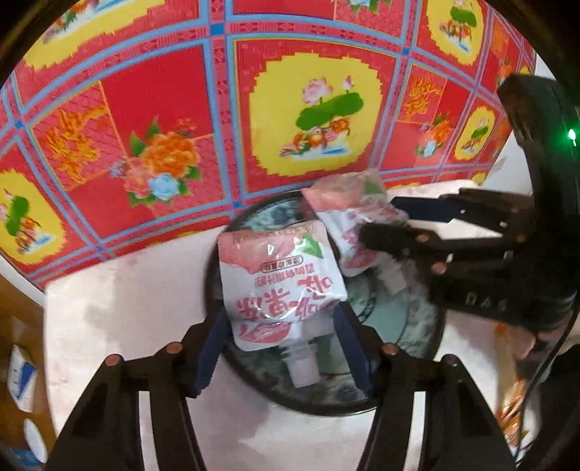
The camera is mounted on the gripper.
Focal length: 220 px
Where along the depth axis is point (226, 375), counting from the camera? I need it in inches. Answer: The camera is 4.7 in from point (226, 375).
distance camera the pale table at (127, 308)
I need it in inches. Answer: It's roughly 5.4 in from the lens.
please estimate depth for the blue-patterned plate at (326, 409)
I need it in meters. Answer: Roughly 0.092 m from the viewpoint.
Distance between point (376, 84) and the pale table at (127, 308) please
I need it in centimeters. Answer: They're about 26.6 cm apart.
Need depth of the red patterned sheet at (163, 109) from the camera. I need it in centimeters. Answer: About 10.3 cm.
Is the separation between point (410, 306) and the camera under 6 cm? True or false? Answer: False.
